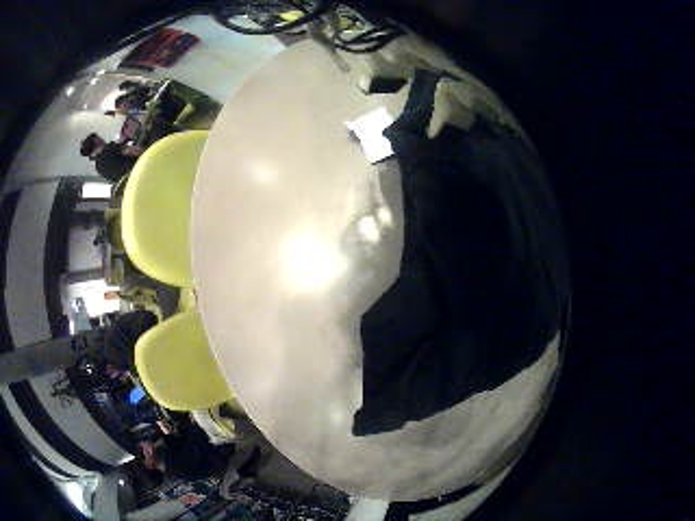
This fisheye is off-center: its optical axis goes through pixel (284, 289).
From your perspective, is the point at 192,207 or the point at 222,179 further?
the point at 192,207

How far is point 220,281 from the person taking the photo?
19.4 cm

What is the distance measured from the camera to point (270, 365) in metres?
0.17

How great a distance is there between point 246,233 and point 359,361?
0.16 meters

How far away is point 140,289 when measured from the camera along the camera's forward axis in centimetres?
208.6

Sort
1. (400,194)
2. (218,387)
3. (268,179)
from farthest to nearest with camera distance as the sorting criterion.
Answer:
(218,387) → (268,179) → (400,194)

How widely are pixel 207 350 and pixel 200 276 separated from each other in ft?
1.98

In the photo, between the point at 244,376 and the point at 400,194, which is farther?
the point at 244,376

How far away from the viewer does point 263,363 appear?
0.17 m

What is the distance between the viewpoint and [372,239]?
106mm

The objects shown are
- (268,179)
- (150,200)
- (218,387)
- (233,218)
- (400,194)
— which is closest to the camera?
(400,194)

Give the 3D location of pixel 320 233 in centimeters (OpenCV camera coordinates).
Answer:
(3.0, -4.5, 12.5)

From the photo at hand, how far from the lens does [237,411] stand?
3.996 feet

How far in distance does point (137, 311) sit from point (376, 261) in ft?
5.94

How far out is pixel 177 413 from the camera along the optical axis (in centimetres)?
110.9

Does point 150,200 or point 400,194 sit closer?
point 400,194

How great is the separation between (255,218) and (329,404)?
0.20 m

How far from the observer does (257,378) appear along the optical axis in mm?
184

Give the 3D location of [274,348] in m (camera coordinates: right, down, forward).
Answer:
(-0.009, 0.062, 0.163)

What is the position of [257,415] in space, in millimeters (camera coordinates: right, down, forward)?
(-38, 186, 199)

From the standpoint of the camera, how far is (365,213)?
105mm

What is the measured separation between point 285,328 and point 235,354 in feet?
0.30

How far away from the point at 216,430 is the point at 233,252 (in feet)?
4.46
